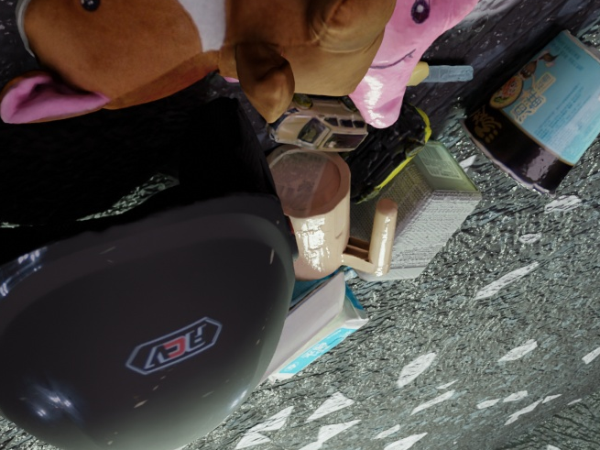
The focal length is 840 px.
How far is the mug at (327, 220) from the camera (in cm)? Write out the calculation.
Endpoints: (312, 149), (312, 280)
Physical span ≈ 11.3 cm
Span in the image = 280 − 149 = 131 px
Distance = focal length × physical span / span in the image = 840 × 11.3 / 131 = 72.5 cm
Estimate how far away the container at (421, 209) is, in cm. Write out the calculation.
Endpoints: (357, 273), (471, 179)
Physical span ≈ 13.9 cm
Span in the image = √((471 − 357)² + (273 − 179)²) = 148 px
Distance = focal length × physical span / span in the image = 840 × 13.9 / 148 = 78.9 cm
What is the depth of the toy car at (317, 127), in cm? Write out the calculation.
Endpoints: (269, 125), (366, 135)
Physical span ≈ 7.9 cm
Span in the image = √((366 − 269)² + (135 − 125)²) = 98 px
Distance = focal length × physical span / span in the image = 840 × 7.9 / 98 = 67.7 cm
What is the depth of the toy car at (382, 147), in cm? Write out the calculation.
Endpoints: (428, 118), (350, 196)
Physical span ≈ 9.7 cm
Span in the image = √((428 − 350)² + (196 − 118)²) = 110 px
Distance = focal length × physical span / span in the image = 840 × 9.7 / 110 = 74.1 cm
